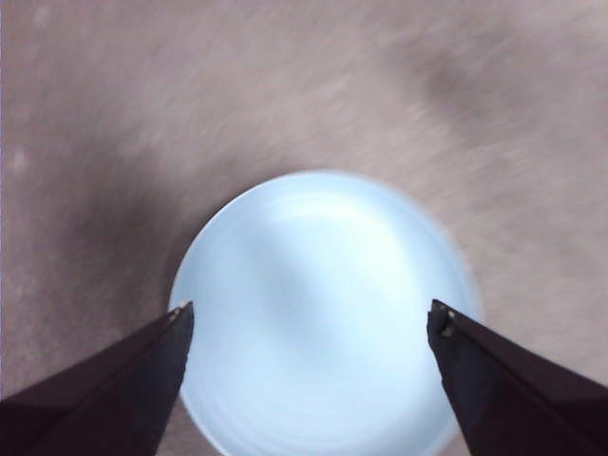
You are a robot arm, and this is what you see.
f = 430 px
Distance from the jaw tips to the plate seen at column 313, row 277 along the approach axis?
Roughly 158 millimeters.
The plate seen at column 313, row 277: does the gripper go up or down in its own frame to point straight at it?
Down.
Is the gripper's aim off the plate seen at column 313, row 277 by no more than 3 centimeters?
No
